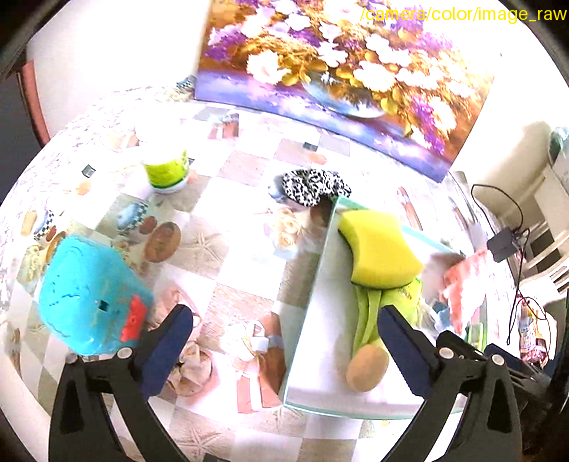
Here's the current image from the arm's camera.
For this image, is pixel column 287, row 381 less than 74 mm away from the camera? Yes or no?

no

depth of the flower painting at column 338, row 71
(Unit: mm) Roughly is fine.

298 mm

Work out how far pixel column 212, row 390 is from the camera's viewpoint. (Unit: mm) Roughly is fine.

157 mm

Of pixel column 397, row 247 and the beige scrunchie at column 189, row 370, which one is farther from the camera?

pixel column 397, row 247

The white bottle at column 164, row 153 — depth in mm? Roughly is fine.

194 mm

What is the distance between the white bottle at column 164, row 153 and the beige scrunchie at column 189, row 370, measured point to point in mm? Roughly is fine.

215 mm

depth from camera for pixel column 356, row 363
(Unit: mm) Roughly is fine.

170 mm

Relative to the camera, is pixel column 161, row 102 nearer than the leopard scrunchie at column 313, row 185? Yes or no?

no

